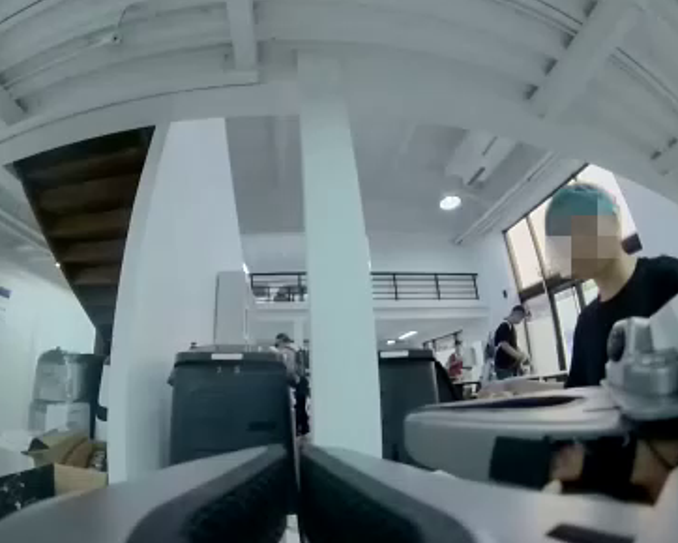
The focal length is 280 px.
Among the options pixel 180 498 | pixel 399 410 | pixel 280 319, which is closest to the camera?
pixel 180 498

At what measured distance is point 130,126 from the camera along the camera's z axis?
1.29 metres

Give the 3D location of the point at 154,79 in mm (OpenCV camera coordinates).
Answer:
(-915, -1050, 1169)

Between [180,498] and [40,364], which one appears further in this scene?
[40,364]

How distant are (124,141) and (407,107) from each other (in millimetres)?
1770

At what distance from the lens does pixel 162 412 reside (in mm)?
1097

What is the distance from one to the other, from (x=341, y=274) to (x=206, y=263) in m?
1.50

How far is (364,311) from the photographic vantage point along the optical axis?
35.01 inches

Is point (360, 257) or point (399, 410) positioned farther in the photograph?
point (399, 410)

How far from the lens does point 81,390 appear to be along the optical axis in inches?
53.57

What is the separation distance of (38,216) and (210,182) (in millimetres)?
1463

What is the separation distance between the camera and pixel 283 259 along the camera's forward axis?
5960 millimetres

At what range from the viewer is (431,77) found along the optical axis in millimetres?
1468

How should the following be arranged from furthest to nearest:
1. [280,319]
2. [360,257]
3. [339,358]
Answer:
[280,319] → [360,257] → [339,358]

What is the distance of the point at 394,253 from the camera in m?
6.16

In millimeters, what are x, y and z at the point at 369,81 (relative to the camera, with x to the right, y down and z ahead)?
(192, -1046, 1447)

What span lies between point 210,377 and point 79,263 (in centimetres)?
187.0

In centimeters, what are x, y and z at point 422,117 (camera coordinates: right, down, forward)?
(50.3, -91.1, 159.3)

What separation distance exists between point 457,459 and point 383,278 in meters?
5.85

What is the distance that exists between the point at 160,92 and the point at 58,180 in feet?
3.96

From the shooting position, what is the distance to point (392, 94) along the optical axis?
4.913ft

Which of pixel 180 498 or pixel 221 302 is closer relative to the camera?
pixel 180 498

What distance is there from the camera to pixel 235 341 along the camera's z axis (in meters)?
2.11
